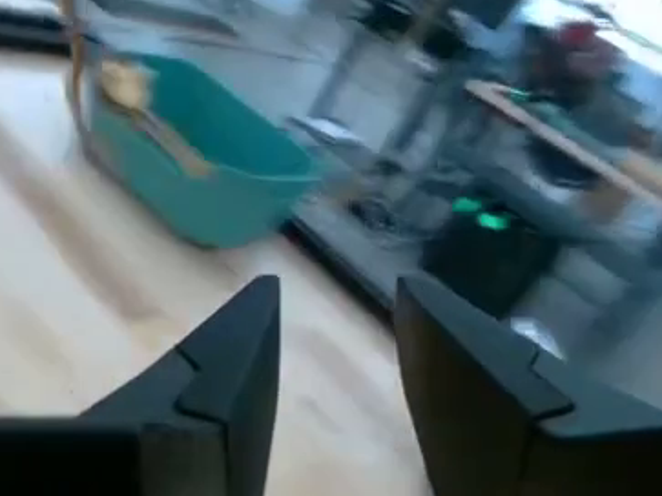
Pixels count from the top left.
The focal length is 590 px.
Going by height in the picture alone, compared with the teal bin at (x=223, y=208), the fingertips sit lower.
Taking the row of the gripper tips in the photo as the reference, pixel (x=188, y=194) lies above it.
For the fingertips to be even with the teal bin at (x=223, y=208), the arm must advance 0.326m.
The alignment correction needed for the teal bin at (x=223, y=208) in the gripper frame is 0.060m to the left and 0.112m down.
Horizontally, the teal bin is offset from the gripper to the left.
